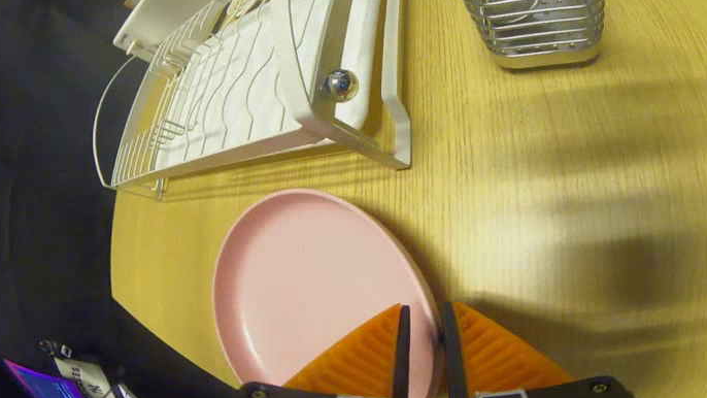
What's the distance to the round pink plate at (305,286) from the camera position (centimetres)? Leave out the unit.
21.9
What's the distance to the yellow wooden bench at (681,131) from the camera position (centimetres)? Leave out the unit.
10.3
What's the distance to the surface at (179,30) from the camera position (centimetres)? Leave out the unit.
40.4
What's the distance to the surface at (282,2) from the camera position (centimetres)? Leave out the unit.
12.3
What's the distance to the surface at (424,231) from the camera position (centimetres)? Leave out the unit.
18.0
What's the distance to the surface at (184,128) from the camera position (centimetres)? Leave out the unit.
37.9
